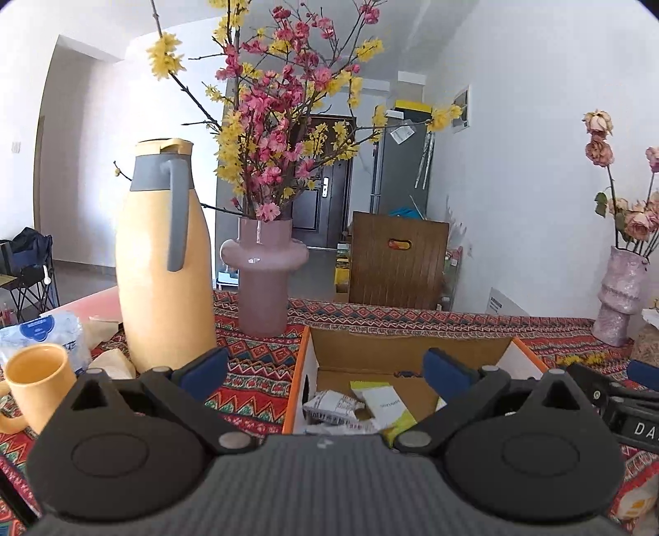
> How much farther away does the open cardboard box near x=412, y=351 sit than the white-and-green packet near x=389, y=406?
About 3.5 in.
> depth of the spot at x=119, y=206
About 103.9 in.
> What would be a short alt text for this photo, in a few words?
Gripper over a table with flower vases
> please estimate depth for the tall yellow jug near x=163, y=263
About 12.6 in.
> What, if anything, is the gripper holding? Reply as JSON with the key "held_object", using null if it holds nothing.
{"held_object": null}
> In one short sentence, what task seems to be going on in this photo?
The gripper seems to be putting small packets into a container or taking them out.
